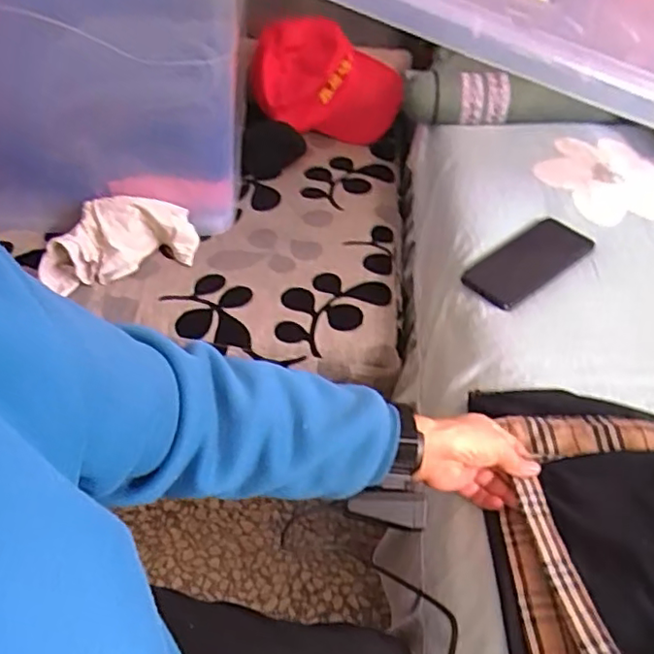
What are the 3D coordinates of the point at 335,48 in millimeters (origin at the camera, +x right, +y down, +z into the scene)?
(13, -486, 1119)

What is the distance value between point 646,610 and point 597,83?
0.533 metres

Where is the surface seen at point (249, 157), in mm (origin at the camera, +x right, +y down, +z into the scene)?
(-147, -317, 1180)

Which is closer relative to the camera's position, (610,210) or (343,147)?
(610,210)

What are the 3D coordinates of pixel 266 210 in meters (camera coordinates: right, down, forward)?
(-0.097, -0.182, 0.975)

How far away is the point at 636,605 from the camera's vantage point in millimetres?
456

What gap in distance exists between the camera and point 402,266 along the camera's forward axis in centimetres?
95.4

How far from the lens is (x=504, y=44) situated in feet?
2.210

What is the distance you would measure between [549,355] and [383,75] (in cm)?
65.9

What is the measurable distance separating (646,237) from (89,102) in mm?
735

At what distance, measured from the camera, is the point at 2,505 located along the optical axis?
194 millimetres

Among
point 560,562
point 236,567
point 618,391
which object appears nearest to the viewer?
point 560,562

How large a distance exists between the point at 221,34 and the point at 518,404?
1.979 ft

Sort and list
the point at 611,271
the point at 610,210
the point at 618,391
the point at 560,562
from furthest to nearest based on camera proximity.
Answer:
the point at 610,210
the point at 611,271
the point at 618,391
the point at 560,562

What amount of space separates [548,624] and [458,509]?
13.3 centimetres

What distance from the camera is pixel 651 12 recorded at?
36.76 inches

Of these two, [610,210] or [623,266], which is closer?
[623,266]

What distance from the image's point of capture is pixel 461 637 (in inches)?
19.73

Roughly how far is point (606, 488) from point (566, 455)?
0.054m

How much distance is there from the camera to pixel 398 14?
65.3cm

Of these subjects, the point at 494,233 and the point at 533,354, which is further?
the point at 494,233

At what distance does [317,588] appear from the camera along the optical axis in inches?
38.67

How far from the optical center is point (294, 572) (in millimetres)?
995
